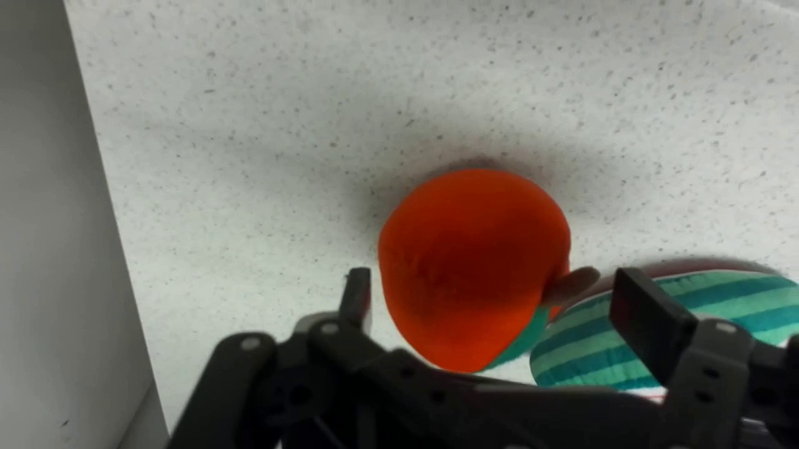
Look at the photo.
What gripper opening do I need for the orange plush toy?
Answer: 8.6 centimetres
